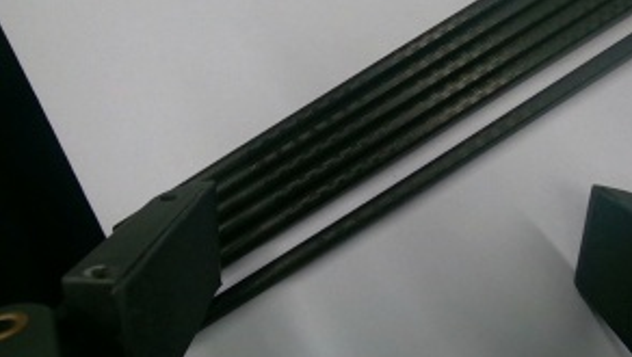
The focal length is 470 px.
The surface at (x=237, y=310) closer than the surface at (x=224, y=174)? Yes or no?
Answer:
yes
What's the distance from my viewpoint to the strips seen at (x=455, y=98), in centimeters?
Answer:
12.1
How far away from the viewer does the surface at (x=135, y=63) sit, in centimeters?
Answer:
13.9
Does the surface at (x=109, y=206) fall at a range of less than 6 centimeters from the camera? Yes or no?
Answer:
no
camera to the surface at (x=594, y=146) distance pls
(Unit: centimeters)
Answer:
11.3
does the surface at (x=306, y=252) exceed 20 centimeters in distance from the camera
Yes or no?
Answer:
no
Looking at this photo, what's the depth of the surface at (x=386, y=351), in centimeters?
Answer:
10.2
